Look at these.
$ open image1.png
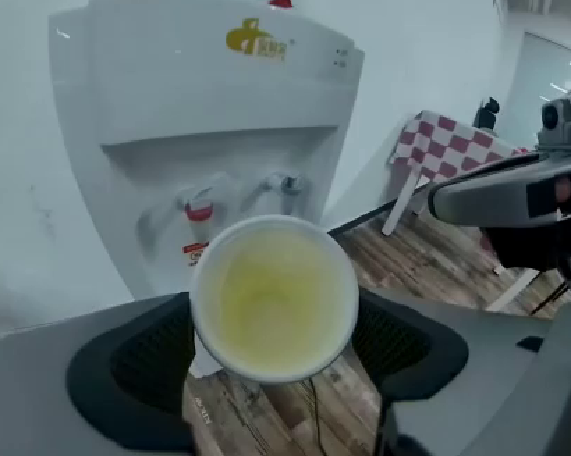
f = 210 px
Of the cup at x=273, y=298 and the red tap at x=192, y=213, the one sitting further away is the red tap.
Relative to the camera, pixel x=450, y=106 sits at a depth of 1113 millimeters.
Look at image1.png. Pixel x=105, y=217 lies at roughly 137 millimeters from the camera.
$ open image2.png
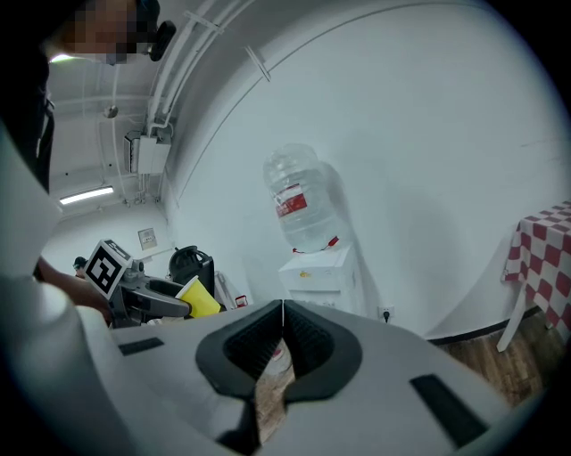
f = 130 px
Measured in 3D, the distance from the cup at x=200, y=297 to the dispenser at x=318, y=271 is 373 millimeters.
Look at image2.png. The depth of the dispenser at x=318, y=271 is 463 millimeters.
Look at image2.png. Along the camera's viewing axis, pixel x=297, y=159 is 505 millimeters out.
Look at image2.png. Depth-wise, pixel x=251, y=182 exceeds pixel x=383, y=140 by 466 millimeters.
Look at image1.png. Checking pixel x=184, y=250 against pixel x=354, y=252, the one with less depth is pixel x=184, y=250.
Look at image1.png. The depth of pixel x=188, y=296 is 92 millimeters.
